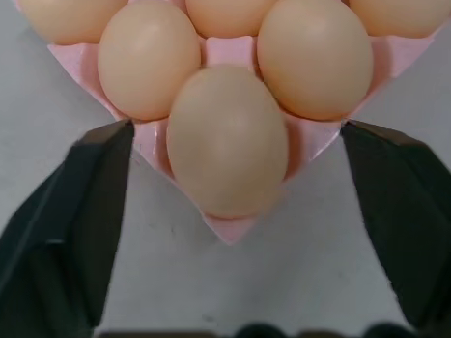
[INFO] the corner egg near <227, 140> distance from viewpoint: 10 cm
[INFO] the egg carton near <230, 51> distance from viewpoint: 13 cm
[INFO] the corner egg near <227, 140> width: 4 cm
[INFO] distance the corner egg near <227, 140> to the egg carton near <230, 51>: 4 cm
